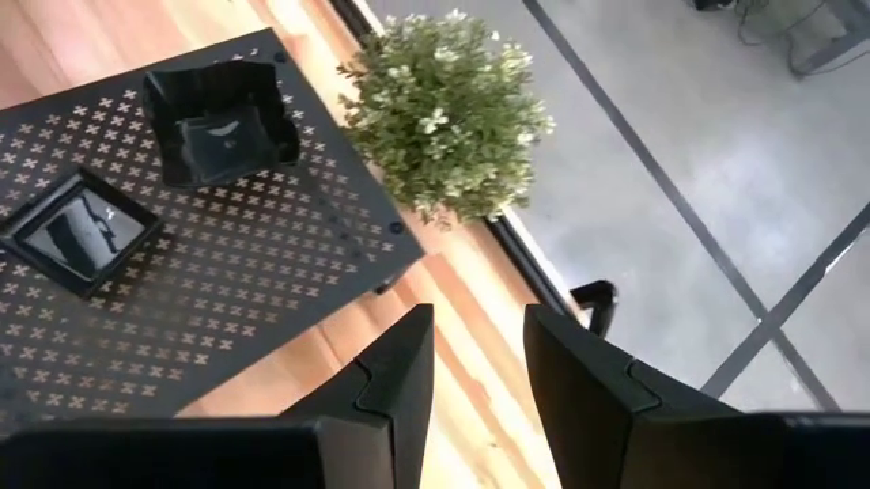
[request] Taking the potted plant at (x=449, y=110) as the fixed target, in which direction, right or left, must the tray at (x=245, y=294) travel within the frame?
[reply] right
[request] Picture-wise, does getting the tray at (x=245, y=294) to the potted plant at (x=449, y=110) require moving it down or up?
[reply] up
